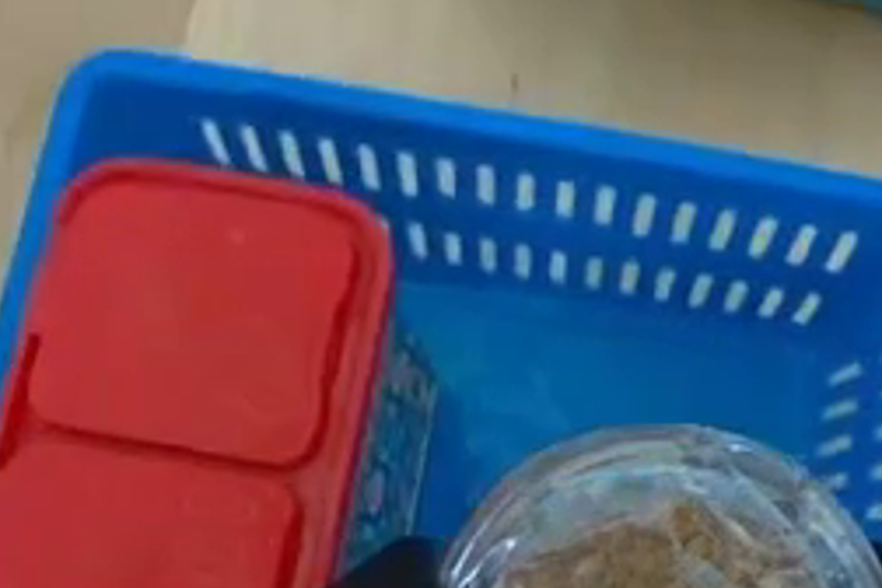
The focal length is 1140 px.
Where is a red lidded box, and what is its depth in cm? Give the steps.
Location: (169, 411)
Edge pixels: (16, 377), (361, 458)
Apparent span = √((361 - 16)² + (458 - 377)²) = 354 px
Actual span ≈ 4.6 cm
Distance from the camera = focal length × actual span / apparent span = 1140 × 4.6 / 354 = 14.8 cm
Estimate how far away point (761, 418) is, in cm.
22.8
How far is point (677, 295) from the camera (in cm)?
22.1
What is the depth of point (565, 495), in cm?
9.6
